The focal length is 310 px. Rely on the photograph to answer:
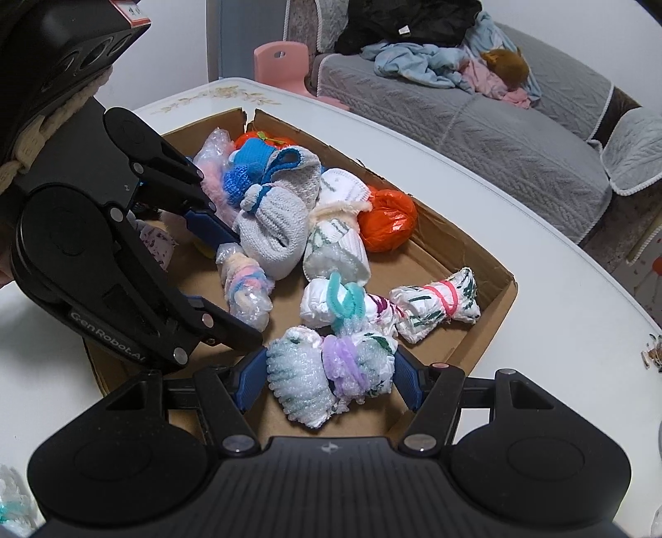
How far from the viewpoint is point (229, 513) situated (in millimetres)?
37

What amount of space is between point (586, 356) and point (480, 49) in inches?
40.63

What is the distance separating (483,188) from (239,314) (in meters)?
0.291

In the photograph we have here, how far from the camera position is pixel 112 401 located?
0.065 metres

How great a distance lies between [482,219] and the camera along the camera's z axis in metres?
0.269

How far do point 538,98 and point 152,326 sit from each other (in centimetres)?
126.1

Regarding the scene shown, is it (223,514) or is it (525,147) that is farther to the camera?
(525,147)

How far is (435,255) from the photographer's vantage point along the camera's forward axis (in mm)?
211

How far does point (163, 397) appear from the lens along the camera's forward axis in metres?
0.075

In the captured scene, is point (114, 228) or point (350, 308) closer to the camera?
point (114, 228)

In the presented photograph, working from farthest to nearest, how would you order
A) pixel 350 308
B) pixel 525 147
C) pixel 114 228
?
pixel 525 147, pixel 350 308, pixel 114 228

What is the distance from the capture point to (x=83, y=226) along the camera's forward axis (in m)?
0.083

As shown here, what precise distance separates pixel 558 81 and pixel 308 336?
1.237m

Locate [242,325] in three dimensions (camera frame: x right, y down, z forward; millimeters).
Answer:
(-45, 18, 148)

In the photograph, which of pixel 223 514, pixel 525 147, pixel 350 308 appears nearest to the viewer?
pixel 223 514

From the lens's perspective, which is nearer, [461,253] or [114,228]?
[114,228]

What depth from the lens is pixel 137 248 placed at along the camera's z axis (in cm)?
10.6

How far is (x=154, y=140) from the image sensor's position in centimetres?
13.8

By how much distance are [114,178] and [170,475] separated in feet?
0.394

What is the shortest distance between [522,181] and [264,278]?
817 millimetres

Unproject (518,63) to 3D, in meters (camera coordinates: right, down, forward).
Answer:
(0.604, -0.739, 0.665)

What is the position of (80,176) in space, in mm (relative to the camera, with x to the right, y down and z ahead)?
(-99, -44, 83)

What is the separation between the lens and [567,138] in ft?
2.300
